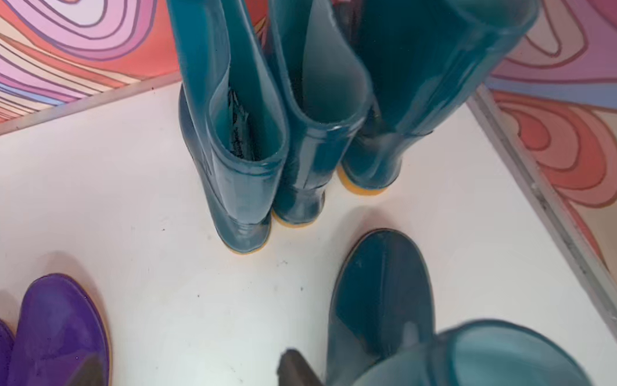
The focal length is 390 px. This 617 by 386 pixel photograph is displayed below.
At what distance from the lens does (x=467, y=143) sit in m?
0.507

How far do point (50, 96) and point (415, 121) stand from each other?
1.568 ft

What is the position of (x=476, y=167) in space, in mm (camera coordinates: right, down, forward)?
(172, -30, 498)

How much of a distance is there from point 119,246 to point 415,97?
1.108ft

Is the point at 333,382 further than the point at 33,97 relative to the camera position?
No

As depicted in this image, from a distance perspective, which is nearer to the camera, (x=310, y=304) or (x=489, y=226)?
(x=310, y=304)

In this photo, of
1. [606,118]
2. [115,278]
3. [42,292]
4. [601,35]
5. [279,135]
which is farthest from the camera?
[606,118]

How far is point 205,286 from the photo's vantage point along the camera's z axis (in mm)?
419

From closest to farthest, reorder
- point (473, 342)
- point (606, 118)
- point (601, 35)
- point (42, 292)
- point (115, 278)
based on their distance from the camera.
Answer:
point (473, 342)
point (42, 292)
point (115, 278)
point (601, 35)
point (606, 118)

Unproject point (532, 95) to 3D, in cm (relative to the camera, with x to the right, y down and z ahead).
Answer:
(24.3, -10.9, 53.2)

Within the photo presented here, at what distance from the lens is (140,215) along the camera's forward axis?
43.6cm

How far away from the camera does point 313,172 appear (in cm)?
27.0

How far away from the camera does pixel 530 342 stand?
16.0 centimetres

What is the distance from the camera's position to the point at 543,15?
0.478 meters

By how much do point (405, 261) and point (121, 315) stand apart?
0.956 feet

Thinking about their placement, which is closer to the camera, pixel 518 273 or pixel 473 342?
pixel 473 342

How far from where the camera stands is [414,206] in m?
0.474

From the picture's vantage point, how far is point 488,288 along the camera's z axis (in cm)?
45.2

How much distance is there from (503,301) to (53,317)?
434 millimetres

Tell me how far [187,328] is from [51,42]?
1.190 feet

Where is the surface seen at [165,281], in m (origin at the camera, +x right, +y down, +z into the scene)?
(-0.158, 0.092, 0.415)

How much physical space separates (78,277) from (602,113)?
558mm

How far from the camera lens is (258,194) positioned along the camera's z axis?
225mm
